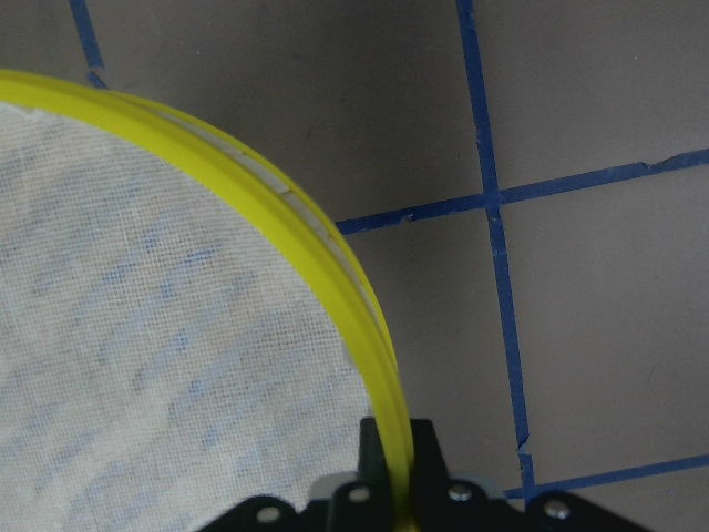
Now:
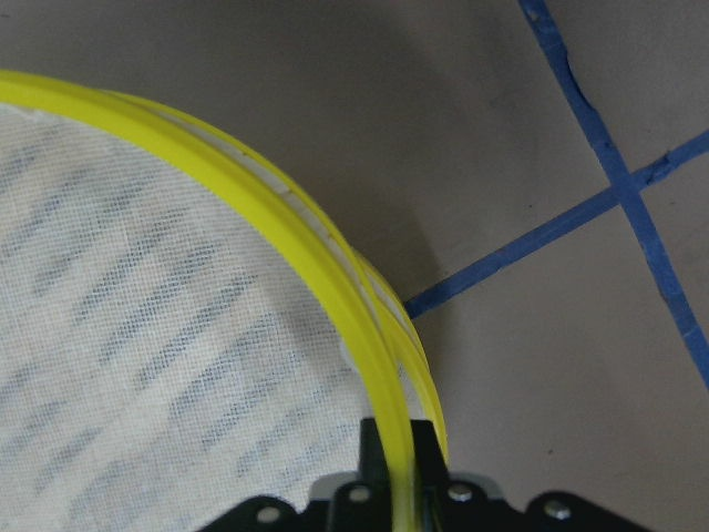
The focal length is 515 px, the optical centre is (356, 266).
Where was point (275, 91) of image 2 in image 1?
out of view
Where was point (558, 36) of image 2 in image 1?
hidden
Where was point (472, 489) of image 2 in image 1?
on the gripper
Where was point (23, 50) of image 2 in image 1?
out of view
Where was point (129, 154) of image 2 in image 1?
moved
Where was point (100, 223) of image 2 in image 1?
moved
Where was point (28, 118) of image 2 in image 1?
moved
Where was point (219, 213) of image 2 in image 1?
moved
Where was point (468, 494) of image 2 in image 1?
on the gripper
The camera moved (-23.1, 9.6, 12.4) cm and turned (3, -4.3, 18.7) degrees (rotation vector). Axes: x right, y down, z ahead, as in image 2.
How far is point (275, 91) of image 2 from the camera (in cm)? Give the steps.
Match in image 1: out of view, so can't triangulate
Estimated depth ≈ 23.8 cm
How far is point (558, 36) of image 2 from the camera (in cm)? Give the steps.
Match in image 1: hidden, so can't triangulate
Estimated depth ≈ 23.3 cm
